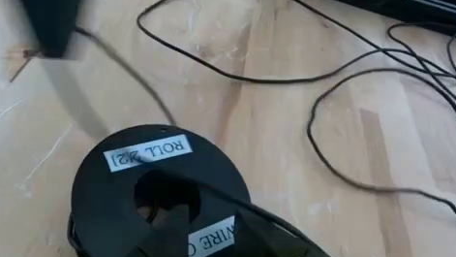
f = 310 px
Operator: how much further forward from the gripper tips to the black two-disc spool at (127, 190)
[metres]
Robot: 0.010 metres
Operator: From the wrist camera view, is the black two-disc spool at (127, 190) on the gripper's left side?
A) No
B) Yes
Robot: B) Yes
